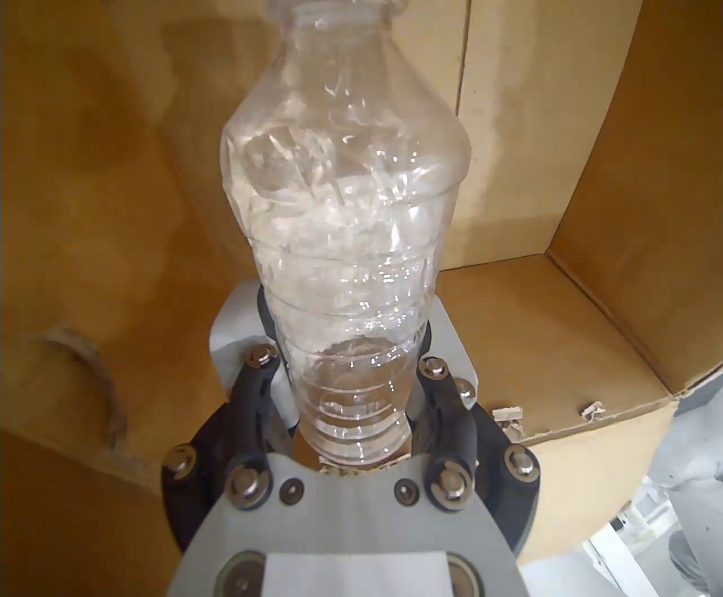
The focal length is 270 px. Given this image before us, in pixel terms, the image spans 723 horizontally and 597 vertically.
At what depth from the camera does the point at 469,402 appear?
0.273 ft

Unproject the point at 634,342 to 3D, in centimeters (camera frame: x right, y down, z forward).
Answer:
(20.8, 3.1, 18.5)

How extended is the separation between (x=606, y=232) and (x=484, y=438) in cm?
22.4

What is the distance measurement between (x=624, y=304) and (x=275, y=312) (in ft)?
0.835

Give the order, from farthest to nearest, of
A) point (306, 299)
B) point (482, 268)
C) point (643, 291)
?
point (482, 268), point (643, 291), point (306, 299)

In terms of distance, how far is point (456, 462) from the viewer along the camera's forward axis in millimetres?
63

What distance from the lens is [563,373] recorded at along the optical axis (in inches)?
6.88

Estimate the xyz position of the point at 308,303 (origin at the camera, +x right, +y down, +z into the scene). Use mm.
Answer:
(-14, 1, 85)

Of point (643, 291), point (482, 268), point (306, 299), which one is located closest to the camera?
point (306, 299)

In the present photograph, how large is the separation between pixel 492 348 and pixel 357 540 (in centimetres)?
16.8

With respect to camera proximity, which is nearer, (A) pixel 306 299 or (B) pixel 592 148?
(A) pixel 306 299

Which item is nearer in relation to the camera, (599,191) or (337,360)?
(337,360)

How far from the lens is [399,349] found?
96 millimetres

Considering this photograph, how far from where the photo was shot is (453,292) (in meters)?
0.227

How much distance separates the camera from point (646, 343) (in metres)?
0.179

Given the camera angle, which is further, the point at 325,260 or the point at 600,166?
the point at 600,166

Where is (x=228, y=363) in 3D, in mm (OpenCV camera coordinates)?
(-43, 22, 93)

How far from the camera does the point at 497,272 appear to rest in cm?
24.3

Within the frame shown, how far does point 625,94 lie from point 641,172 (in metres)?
0.054

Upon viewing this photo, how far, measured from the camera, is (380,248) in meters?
0.076

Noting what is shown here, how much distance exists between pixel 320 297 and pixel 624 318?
24.5 centimetres

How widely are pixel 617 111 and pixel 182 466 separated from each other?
1.005 ft

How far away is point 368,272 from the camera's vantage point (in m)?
0.079
